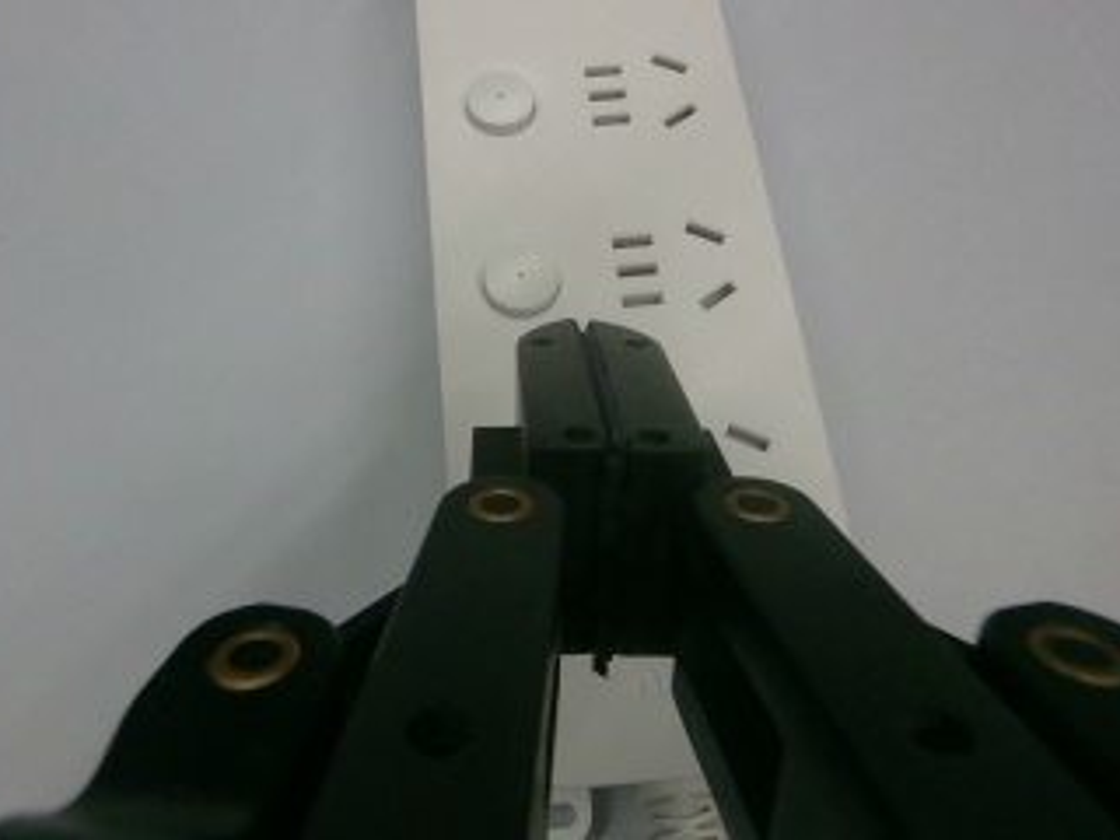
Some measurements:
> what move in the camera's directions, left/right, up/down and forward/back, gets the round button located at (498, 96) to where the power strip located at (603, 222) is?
2.1cm to the right, 2.9cm down, 0.8cm back.
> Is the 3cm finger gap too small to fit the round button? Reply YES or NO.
NO.
